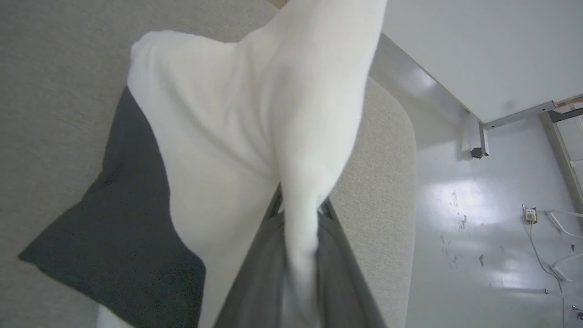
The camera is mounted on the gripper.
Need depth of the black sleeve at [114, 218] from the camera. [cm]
Around 14 centimetres
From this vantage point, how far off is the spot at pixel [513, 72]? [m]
Around 0.90 metres
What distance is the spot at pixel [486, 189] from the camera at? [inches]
Around 47 inches
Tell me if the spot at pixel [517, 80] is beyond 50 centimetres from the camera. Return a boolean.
True
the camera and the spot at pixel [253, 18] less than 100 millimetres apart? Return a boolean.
False
